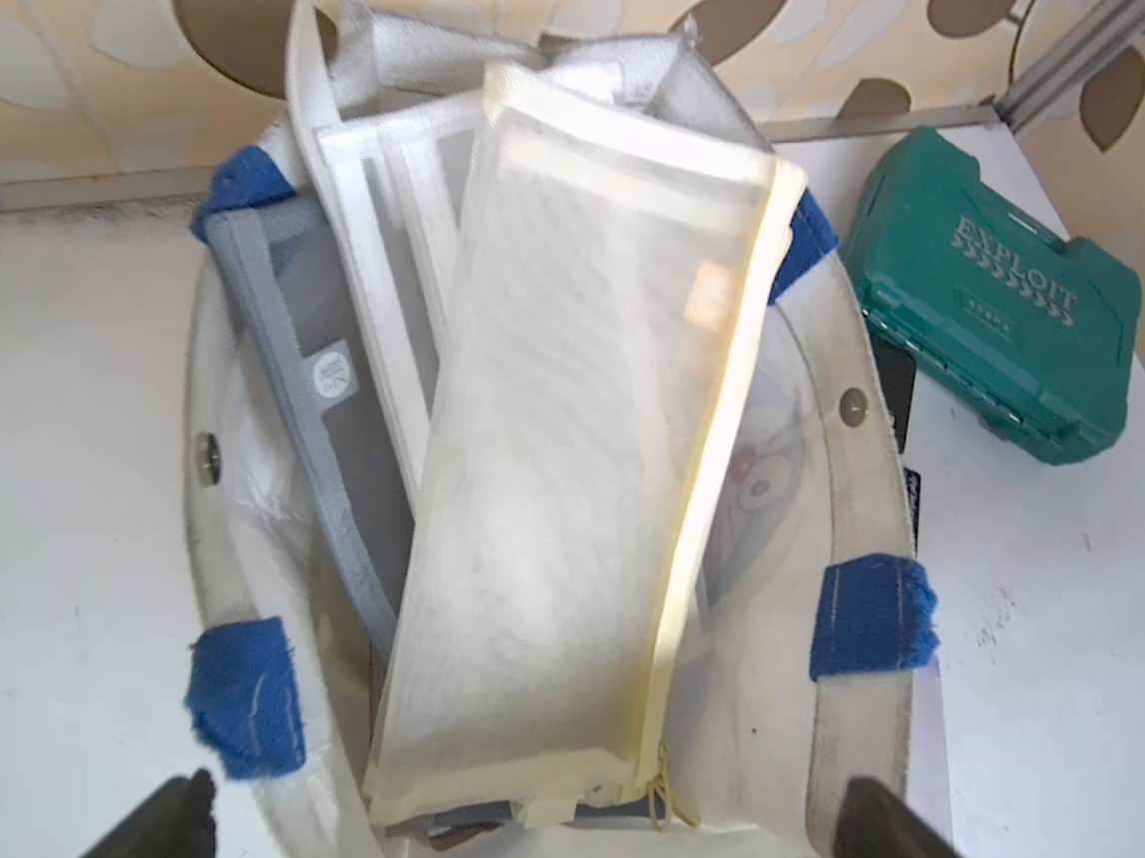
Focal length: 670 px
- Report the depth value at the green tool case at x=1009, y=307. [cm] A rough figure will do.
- Approximately 52 centimetres.
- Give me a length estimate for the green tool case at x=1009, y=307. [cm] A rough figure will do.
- Roughly 24 centimetres at its longest.
